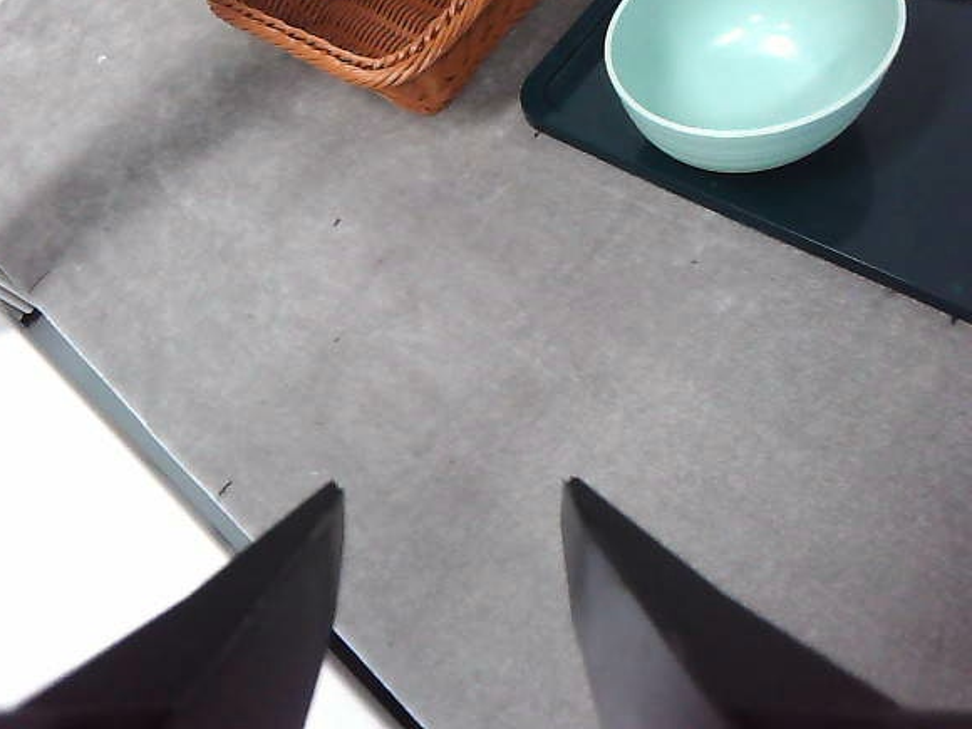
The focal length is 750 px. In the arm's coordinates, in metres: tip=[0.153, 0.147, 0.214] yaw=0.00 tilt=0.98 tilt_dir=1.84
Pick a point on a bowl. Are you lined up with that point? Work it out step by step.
Bowl: at (758, 41)
Spot straight below the gripper: (638, 672)
Gap right in the image ~ 0.096 m
Gap up in the image ~ 0.281 m
Image right, in the arm's axes = (cos(yaw), sin(yaw)) = (cos(0.00), sin(0.00)) = (1.000, 0.000)
Image up, in the arm's axes = (-sin(yaw), cos(yaw)) = (0.000, 1.000)
Move = gap right * image right + gap up * image up = 0.096 * (1.000, 0.000) + 0.281 * (0.000, 1.000) = (0.096, 0.281) m
New position = tip + move = (0.153, 0.147) + (0.096, 0.281) = (0.249, 0.428) m
Length of the move = sqrt(0.096**2 + 0.281**2) = 0.297 m
Lined up (within 0.02 m)? 0.297 >= 0.02, so no
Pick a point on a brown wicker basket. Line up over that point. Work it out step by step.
Brown wicker basket: at (404, 17)
Spot straight below the gripper: (638, 672)
Gap right in the image ~ -0.097 m
Gap up in the image ~ 0.383 m
Image right, in the arm's axes = (cos(yaw), sin(yaw)) = (cos(0.00), sin(0.00)) = (1.000, 0.000)
Image up, in the arm's axes = (-sin(yaw), cos(yaw)) = (0.000, 1.000)
Move = gap right * image right + gap up * image up = -0.097 * (1.000, 0.000) + 0.383 * (0.000, 1.000) = (-0.097, 0.383) m
New position = tip + move = (0.153, 0.147) + (-0.097, 0.383) = (0.056, 0.530) m
Length of the move = sqrt((-0.097)**2 + 0.383**2) = 0.395 m
Lined up before moving (within 0.02 m)? 0.395 >= 0.02, so no
